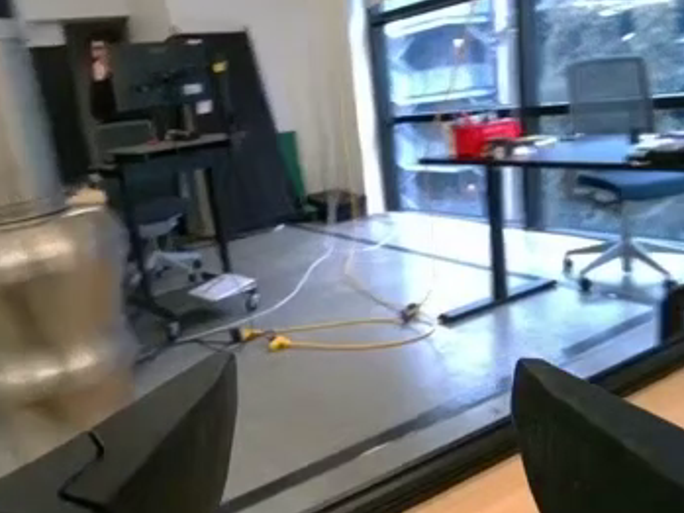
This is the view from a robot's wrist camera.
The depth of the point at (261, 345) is 299.5 centimeters.
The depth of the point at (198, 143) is 319.6 centimeters.
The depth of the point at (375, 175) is 537.2 centimeters.
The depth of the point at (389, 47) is 509.3 centimeters.
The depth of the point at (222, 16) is 497.4 centimeters.
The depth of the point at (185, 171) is 325.4 centimeters.
